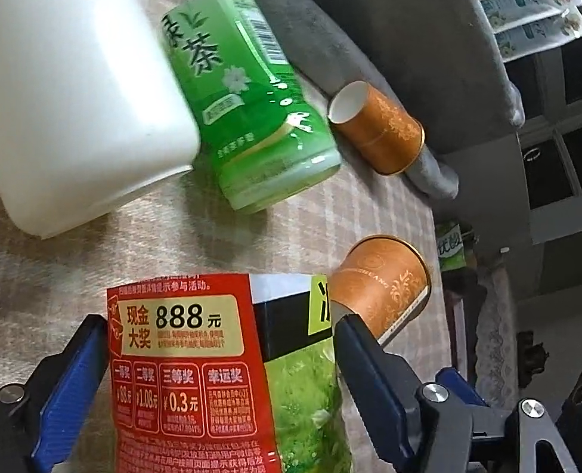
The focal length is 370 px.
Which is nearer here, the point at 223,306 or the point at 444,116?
the point at 223,306

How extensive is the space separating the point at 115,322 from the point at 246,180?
3.72 inches

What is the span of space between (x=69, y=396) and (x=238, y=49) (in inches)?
6.22

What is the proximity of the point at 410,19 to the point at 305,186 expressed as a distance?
0.255 m

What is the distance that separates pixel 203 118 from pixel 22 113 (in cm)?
10.3

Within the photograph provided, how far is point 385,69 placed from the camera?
370mm

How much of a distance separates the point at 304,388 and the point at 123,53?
102 millimetres

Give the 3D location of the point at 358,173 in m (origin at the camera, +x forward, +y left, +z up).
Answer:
(0.353, -0.067, 0.060)

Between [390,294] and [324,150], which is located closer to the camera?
[324,150]

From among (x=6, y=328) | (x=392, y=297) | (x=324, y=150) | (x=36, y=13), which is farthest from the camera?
(x=392, y=297)

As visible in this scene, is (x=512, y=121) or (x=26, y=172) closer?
(x=26, y=172)

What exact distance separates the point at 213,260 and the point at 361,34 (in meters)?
0.276

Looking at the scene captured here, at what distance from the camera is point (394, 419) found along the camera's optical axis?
0.252 feet

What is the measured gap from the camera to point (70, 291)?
0.118 meters

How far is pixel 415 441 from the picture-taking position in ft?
0.233

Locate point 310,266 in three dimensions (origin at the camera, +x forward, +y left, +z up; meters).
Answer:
(0.250, -0.013, -0.020)

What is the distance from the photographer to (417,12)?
0.965 ft

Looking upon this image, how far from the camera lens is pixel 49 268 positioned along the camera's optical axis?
11.3cm

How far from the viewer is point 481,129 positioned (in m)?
0.476

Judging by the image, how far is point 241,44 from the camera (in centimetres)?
15.8

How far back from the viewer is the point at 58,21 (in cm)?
6.9

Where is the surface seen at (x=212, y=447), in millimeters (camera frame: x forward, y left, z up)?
(76, 17, -50)

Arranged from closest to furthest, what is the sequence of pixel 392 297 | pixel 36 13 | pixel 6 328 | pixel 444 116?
pixel 36 13, pixel 6 328, pixel 392 297, pixel 444 116
